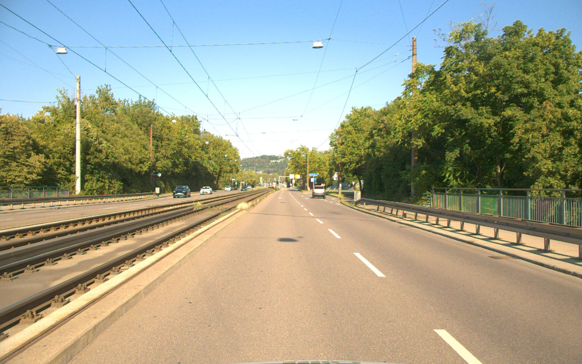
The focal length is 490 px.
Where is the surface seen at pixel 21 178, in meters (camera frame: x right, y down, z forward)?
(-24.15, -0.07, 43.17)

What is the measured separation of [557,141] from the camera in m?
22.2

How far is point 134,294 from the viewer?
5.99m

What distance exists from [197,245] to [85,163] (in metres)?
47.4

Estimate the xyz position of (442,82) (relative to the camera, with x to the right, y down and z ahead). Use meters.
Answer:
(9.32, -5.85, 31.15)

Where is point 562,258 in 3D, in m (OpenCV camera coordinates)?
(5.50, 1.56, 10.08)

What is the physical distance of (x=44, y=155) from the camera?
47.7m

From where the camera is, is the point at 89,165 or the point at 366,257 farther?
the point at 89,165

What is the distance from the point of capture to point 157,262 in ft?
27.9

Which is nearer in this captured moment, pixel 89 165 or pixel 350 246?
pixel 350 246

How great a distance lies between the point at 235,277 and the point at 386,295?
2.50 meters

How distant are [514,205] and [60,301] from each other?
60.3ft

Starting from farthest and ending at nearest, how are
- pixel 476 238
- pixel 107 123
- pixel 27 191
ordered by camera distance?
pixel 107 123 > pixel 27 191 > pixel 476 238

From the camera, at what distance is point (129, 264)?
28.5 ft

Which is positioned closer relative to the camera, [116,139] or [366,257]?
[366,257]

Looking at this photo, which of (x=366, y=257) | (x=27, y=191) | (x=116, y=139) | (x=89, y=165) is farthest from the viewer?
(x=116, y=139)

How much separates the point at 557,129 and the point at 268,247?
17.1 meters

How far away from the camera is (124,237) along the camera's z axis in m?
13.1

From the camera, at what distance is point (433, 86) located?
1286 inches

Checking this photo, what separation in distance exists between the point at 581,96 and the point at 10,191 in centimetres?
4392

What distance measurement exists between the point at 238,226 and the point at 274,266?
861 centimetres

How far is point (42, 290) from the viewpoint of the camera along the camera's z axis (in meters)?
6.88

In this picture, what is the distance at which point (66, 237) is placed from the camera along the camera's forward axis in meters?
13.4
